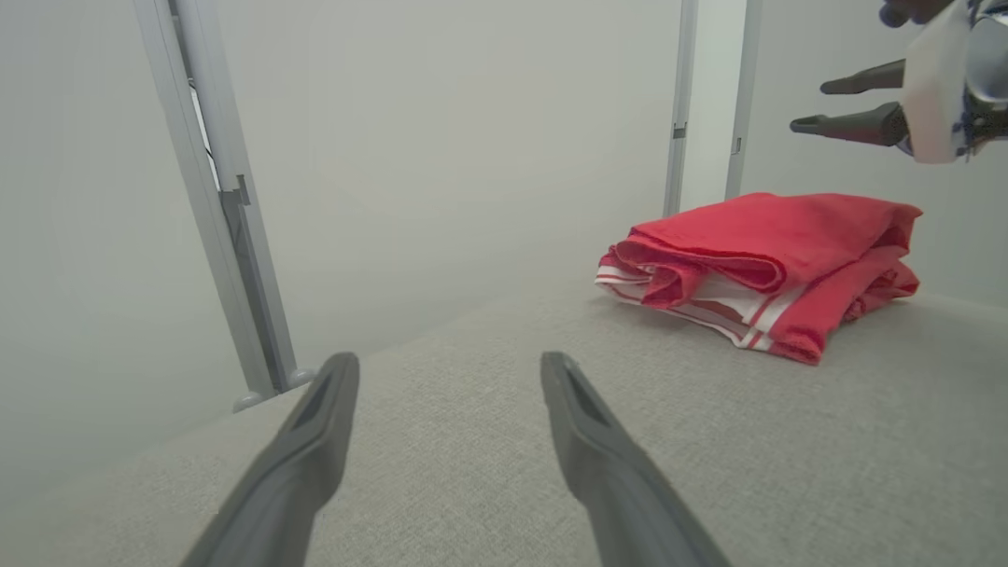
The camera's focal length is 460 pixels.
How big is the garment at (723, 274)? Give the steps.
True size ≈ 25.9 cm
Opposite edges: (599, 270), (918, 282)
Apparent size = √((918 - 599)² + (282 - 270)²) = 319 px
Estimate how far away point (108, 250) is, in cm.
45.0
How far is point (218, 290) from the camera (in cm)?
52.7
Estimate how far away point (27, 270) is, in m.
0.410
